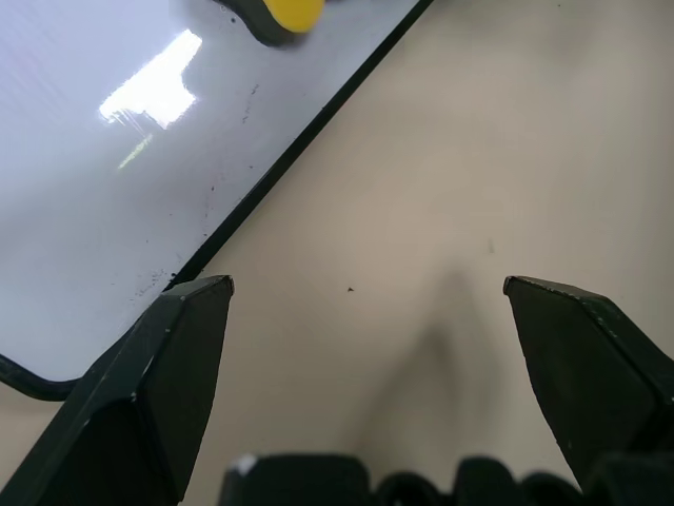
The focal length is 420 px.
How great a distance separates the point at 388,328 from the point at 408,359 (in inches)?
0.43

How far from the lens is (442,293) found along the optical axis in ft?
0.430

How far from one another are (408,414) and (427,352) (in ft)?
0.062

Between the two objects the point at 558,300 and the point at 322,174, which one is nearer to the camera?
the point at 558,300

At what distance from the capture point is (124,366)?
2.43 inches

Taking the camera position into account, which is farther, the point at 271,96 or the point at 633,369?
the point at 271,96

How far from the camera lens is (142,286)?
11.4cm

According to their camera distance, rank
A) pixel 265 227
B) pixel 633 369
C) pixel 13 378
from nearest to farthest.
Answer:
pixel 633 369
pixel 13 378
pixel 265 227

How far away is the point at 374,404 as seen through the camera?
116 mm

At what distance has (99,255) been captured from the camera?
0.110 m

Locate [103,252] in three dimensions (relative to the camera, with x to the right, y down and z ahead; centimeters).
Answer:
(-6.3, -0.1, 11.1)

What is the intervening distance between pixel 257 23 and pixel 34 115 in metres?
0.074

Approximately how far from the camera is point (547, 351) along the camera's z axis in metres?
0.086

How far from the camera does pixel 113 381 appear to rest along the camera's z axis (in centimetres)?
6.0

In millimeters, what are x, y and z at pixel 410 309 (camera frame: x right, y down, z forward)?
(22, 17, 128)

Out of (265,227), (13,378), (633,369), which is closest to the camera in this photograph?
(633,369)

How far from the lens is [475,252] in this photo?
0.138 m

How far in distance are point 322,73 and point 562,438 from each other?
5.24 inches

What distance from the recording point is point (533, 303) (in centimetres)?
9.3

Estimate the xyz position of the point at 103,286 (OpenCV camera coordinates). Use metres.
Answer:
(-0.062, 0.008, 0.110)

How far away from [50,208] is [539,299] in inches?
4.77

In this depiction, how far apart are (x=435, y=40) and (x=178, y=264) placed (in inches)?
5.24

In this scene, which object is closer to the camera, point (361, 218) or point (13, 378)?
point (13, 378)
